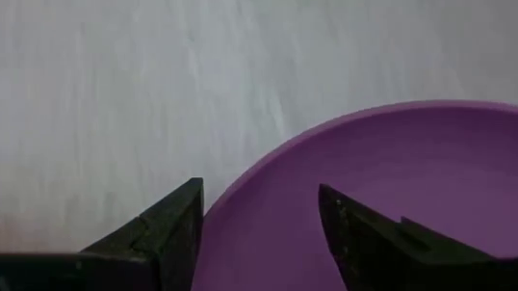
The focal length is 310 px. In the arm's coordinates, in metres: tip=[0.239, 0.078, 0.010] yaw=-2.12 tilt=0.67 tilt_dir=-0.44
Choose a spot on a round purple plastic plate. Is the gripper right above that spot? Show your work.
Round purple plastic plate: at (399, 200)
Going straight down, the gripper lands at: (256, 190)
Offset right in the picture ≈ 0.051 m
Offset up in the picture ≈ -0.004 m
Picture right, in the arm's axes = (cos(yaw), sin(yaw)) = (cos(-2.12), sin(-2.12)) = (-0.522, -0.853)
Picture up, in the arm's axes = (-sin(yaw), cos(yaw)) = (0.853, -0.522)
Move = offset right × picture right + offset up × picture up = 0.051 × (-0.522, -0.853) + (-0.004) × (0.853, -0.522) = (-0.030, -0.041) m
Target = tip + move = (0.239, 0.078) + (-0.030, -0.041) = (0.209, 0.037) m
Length of the move = √((-0.030)² + (-0.041)²) = 0.051 m
Lined up (within 0.02 m)? 0.051 ≥ 0.02, so no
